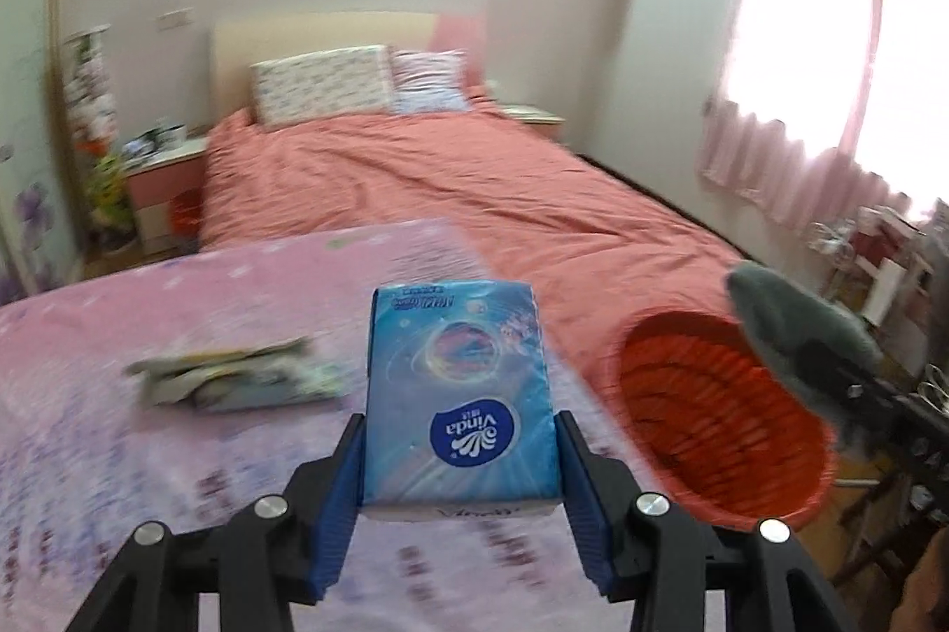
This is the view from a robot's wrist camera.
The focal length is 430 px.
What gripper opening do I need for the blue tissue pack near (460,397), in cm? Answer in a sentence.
The true width of the blue tissue pack near (460,397) is 4.7 centimeters.

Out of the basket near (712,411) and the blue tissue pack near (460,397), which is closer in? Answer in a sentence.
Looking at the basket near (712,411) and the blue tissue pack near (460,397), the camera sits closer to the blue tissue pack.

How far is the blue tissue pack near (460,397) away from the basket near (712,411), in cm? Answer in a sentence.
Measured in 3D, the distance from the blue tissue pack near (460,397) to the basket near (712,411) is 47.4 centimeters.

